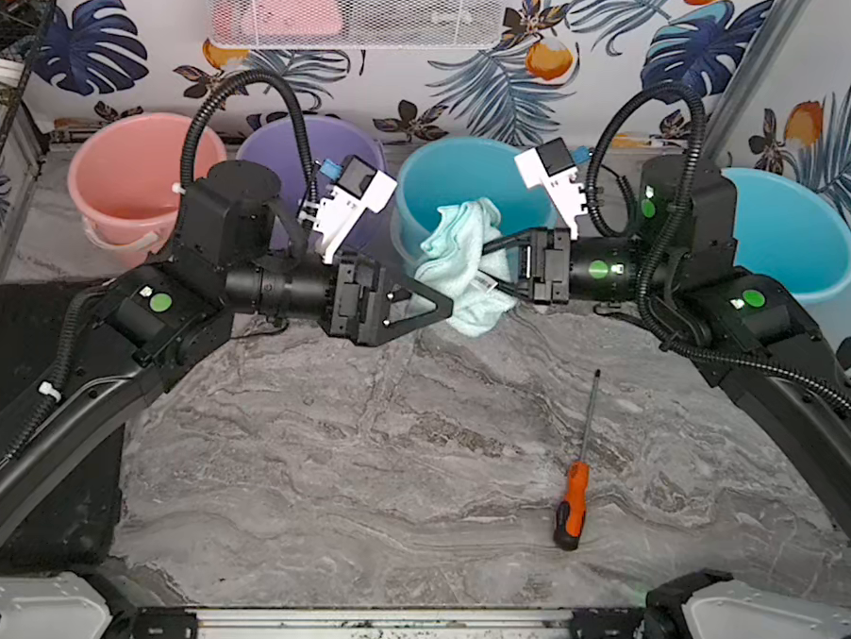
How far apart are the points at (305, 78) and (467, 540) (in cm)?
72.6
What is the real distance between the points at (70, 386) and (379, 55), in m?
0.802
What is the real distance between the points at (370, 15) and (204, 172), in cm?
54.5
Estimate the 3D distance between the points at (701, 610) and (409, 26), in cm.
70.8
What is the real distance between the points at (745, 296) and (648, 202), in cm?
9.7
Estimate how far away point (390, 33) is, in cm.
92.2
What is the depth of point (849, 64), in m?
0.883
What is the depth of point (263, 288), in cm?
56.4
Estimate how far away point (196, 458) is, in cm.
90.1
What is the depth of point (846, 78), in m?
0.914
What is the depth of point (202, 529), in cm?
84.6
